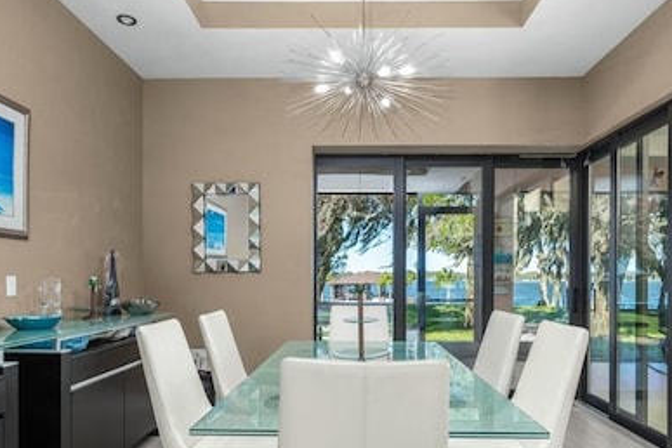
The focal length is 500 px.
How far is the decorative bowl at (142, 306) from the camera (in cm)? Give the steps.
Edge pixels: (121, 306), (159, 306)
Actual span ≈ 28.0 cm
Span in pixels = 159 − 121 = 38 px
Distance from the camera = focal length × actual span / span in pixels = 500 × 28.0 / 38 = 368.4 cm
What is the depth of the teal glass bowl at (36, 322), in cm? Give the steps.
Edge pixels: (5, 320), (61, 320)
Actual span ≈ 28.5 cm
Span in pixels = 61 − 5 = 56 px
Distance from the camera = focal length × actual span / span in pixels = 500 × 28.5 / 56 = 254.5 cm
